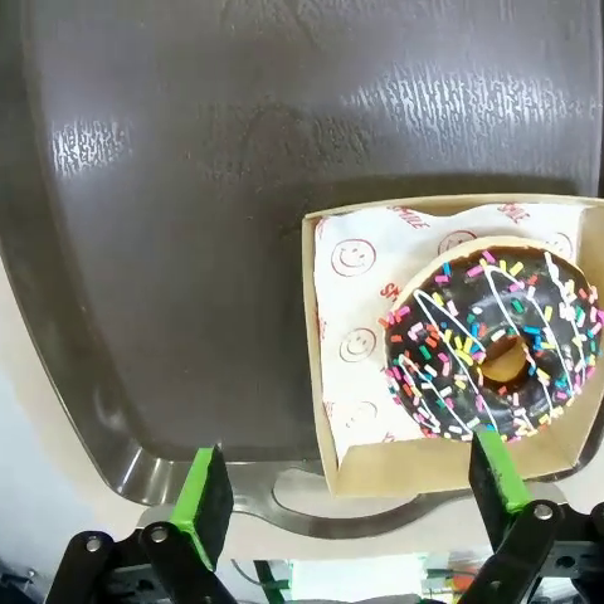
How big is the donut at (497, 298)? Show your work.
Actual size ≈ 9.0 cm
Opposite edges: (410, 413), (577, 267)
Size in the image = sqrt((577 - 410)^2 + (413 - 267)^2) = 222 px
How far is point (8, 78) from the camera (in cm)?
13.7
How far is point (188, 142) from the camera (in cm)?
16.6
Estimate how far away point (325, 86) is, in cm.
15.8
